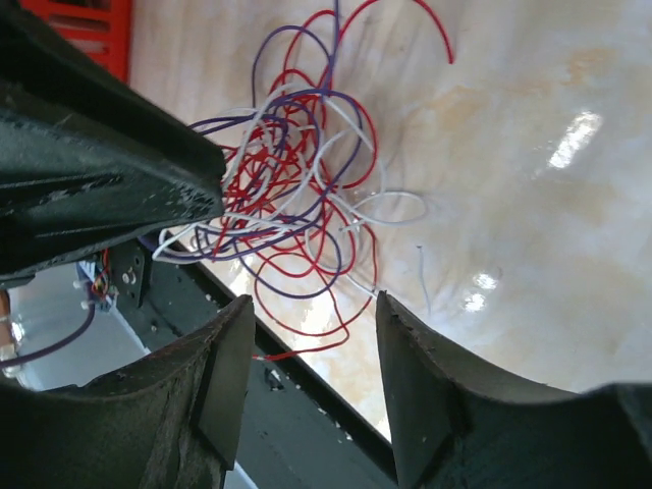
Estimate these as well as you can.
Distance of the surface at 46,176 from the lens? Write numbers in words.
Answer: twelve centimetres
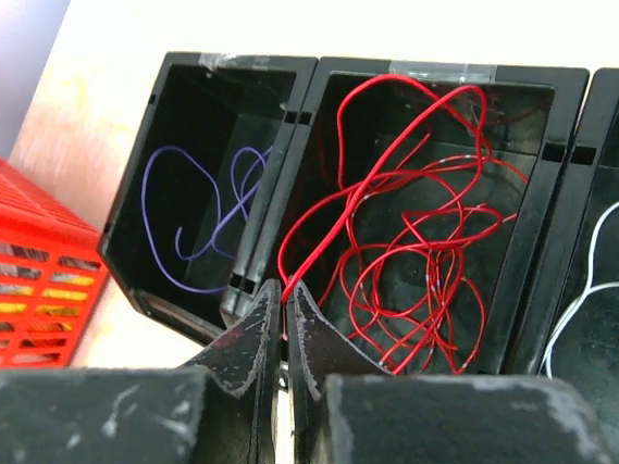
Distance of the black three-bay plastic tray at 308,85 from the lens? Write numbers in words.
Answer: twenty-two centimetres
